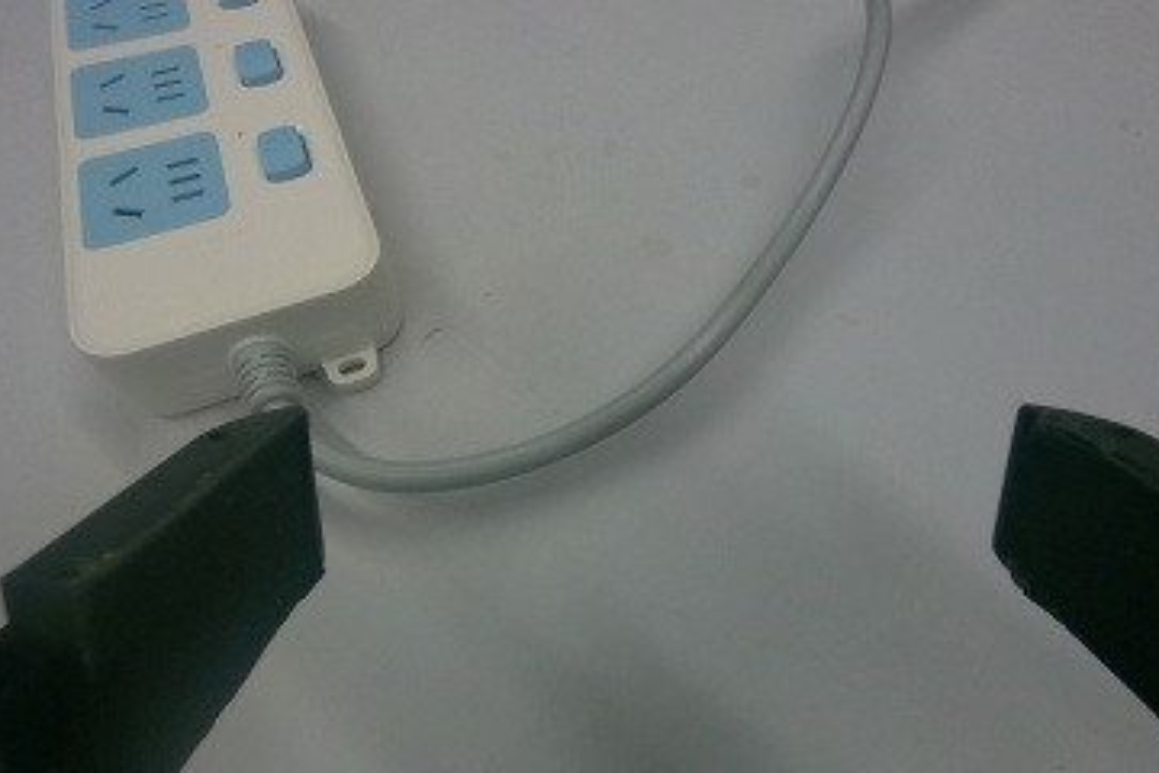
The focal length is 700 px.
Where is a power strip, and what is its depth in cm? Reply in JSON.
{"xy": [223, 249], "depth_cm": 16.6}
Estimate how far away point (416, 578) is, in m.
0.156
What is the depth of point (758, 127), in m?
0.237
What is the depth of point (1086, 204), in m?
0.220
